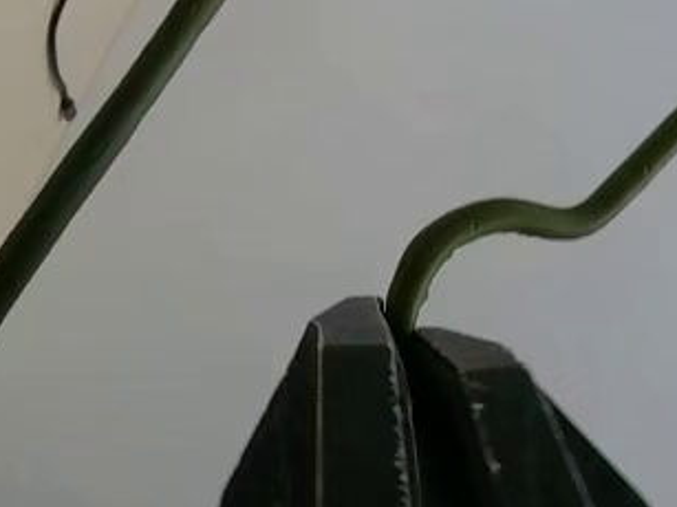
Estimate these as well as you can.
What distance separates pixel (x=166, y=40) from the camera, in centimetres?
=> 10.7
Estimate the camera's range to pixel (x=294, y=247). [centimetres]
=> 68.3
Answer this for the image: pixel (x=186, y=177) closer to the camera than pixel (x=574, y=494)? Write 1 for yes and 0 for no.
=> 0
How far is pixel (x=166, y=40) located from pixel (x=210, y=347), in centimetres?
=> 58.2
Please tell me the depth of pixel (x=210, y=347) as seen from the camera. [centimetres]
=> 67.5
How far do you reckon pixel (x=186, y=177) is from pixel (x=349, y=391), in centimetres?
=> 61.2
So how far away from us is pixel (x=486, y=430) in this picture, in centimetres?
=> 6.9
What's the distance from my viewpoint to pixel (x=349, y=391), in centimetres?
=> 7.4
